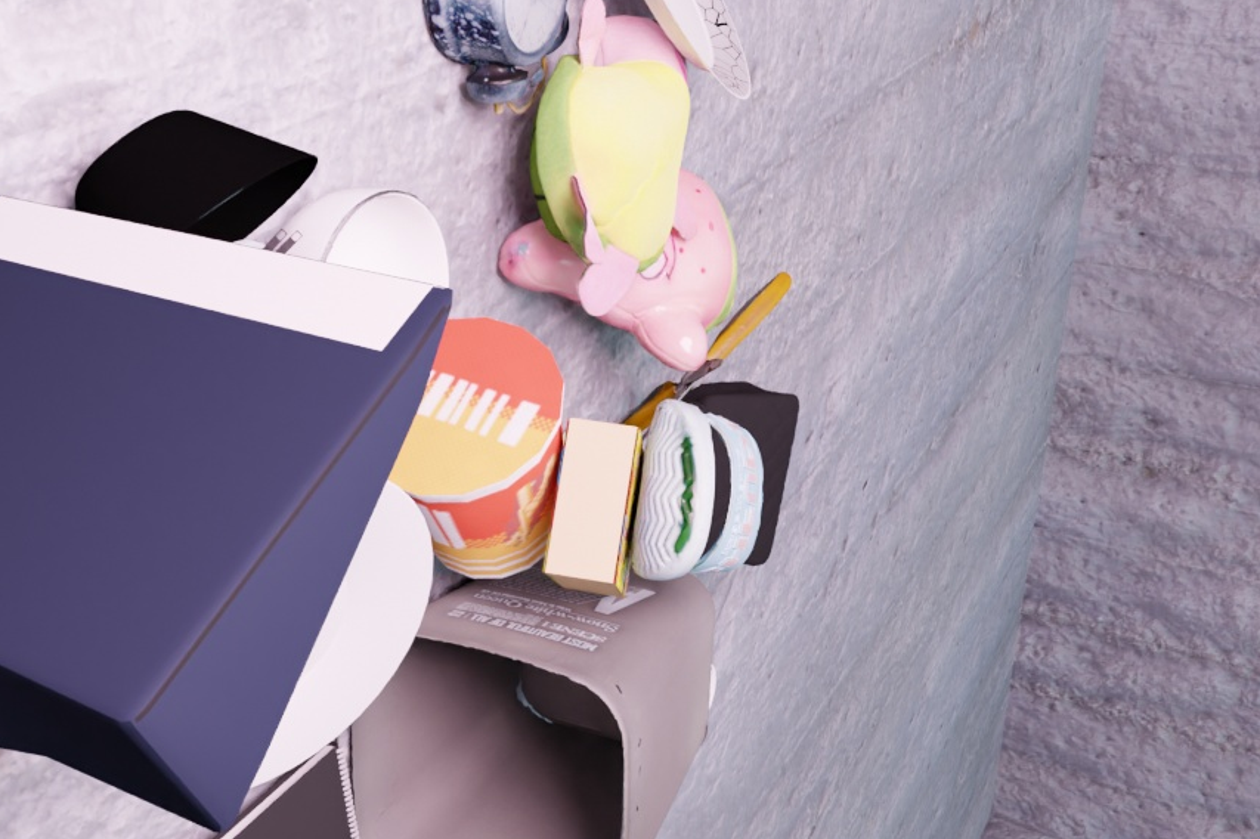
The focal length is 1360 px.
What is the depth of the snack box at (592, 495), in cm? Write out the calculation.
Edges: (606, 423), (581, 592)
Actual size: about 10.2 cm
Size in pixels = sqrt((606 - 581)^2 + (592 - 423)^2) = 171 px
Depth = focal length * actual size / size in pixels = 1360 * 10.2 / 171 = 81.1 cm
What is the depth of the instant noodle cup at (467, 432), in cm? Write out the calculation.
Edges: (506, 322), (455, 574)
Actual size: about 15.4 cm
Size in pixels = sqrt((506 - 455)^2 + (574 - 322)^2) = 257 px
Depth = focal length * actual size / size in pixels = 1360 * 15.4 / 257 = 81.5 cm
